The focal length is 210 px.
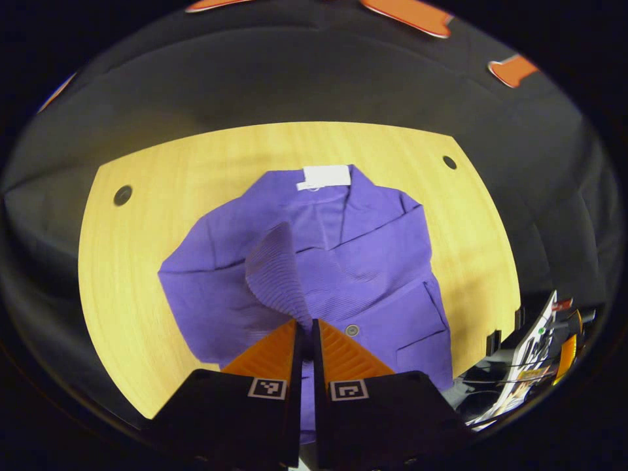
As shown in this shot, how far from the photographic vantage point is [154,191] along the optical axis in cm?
35.5

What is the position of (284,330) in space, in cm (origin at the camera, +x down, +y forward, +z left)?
(7.0, 12.2, 1.9)

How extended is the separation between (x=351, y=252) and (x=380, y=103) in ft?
1.245

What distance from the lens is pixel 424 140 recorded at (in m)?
0.523

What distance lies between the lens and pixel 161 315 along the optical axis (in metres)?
0.276

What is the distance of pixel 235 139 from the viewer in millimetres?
418

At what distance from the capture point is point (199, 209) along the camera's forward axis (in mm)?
359

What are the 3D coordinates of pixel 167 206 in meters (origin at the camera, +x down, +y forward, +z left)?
(-0.070, 0.350, 0.299)

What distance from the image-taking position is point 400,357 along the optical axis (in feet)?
1.007

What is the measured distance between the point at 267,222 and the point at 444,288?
1.295 ft

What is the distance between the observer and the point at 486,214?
1.566 feet

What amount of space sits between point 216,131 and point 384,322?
59.5 centimetres

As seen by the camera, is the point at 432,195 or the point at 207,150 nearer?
the point at 207,150

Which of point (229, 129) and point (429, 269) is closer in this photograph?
point (429, 269)

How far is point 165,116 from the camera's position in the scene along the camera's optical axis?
263 millimetres

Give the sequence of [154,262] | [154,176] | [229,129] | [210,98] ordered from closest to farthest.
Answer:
1. [210,98]
2. [154,262]
3. [154,176]
4. [229,129]

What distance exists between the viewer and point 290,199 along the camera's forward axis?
383 mm

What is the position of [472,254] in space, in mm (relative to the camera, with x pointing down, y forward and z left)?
(52, 418, -404)

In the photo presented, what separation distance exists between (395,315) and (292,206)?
29.7 centimetres

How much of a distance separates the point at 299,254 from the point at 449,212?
393 millimetres

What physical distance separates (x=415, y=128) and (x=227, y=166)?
21.53 inches

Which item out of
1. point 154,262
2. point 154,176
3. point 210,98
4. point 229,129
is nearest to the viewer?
point 210,98

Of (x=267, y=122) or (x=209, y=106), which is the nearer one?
(x=209, y=106)
